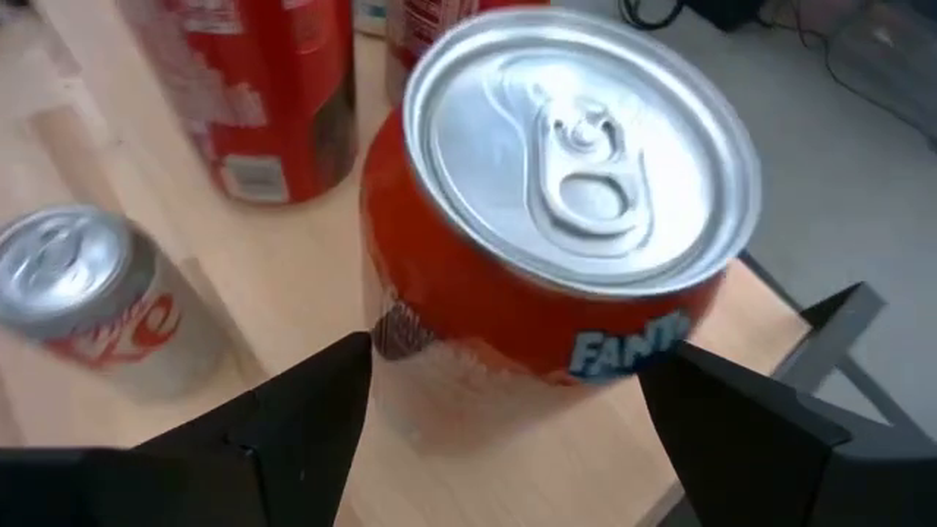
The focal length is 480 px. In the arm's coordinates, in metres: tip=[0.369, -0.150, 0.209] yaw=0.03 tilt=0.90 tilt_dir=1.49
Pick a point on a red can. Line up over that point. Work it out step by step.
Red can: pixel (252, 57)
Going straight down, the gripper lands at: (510, 346)
Offset right in the picture ≈ -0.071 m
Offset up in the picture ≈ 0.073 m
Picture right, in the arm's axes = (cos(yaw), sin(yaw)) = (cos(0.03), sin(0.03)) = (1.000, 0.030)
Picture up, in the arm's axes = (-sin(yaw), cos(yaw)) = (-0.030, 1.000)
Move = offset right · picture right + offset up · picture up = -0.071 · (1.000, 0.030) + 0.073 · (-0.030, 1.000) = (-0.073, 0.071) m
New position = tip + move = (0.369, -0.150) + (-0.073, 0.071) = (0.296, -0.079) m
Length of the move = √((-0.073)² + 0.071²) = 0.102 m
Lined up before moving (within 0.02 m)? 0.102 ≥ 0.02, so no
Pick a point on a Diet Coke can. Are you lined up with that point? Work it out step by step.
Diet Coke can: pixel (98, 299)
Going straight down, the gripper lands at: (510, 346)
Offset right in the picture ≈ -0.150 m
Offset up in the picture ≈ 0.047 m
Picture right, in the arm's axes = (cos(yaw), sin(yaw)) = (cos(0.03), sin(0.03)) = (1.000, 0.030)
Picture up, in the arm's axes = (-sin(yaw), cos(yaw)) = (-0.030, 1.000)
Move = offset right · picture right + offset up · picture up = -0.150 · (1.000, 0.030) + 0.047 · (-0.030, 1.000) = (-0.151, 0.043) m
New position = tip + move = (0.369, -0.150) + (-0.151, 0.043) = (0.218, -0.107) m
Length of the move = √((-0.151)² + 0.043²) = 0.157 m
Lined up (within 0.02 m)? 0.157 ≥ 0.02, so no
